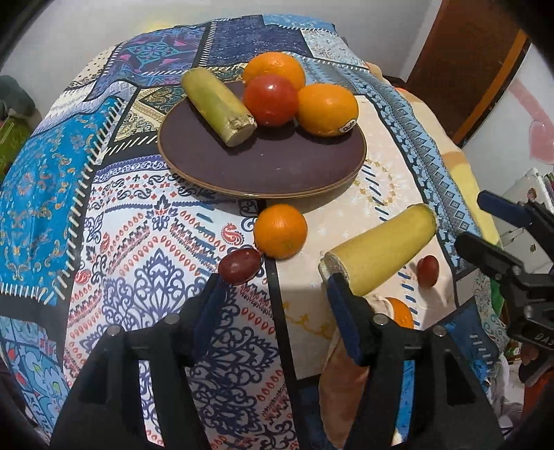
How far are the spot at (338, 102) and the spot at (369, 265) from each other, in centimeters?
13.7

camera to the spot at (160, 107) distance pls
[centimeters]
20.1

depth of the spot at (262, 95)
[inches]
5.9

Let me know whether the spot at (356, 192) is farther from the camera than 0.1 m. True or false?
true

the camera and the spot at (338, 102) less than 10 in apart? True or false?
true

